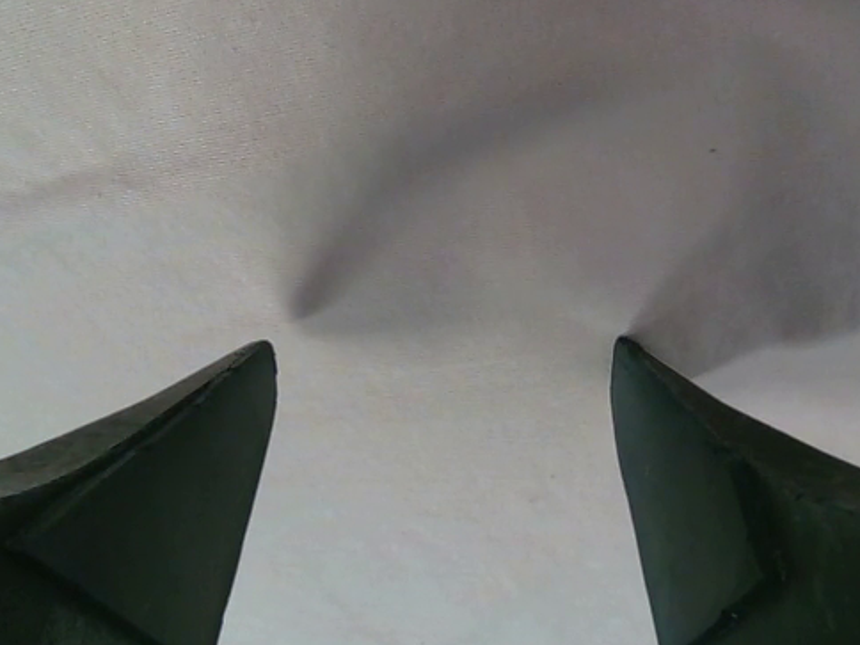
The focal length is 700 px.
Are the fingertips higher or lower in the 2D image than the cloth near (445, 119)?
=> lower
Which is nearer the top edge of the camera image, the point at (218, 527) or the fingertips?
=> the fingertips
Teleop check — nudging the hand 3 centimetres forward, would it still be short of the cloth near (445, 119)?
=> no
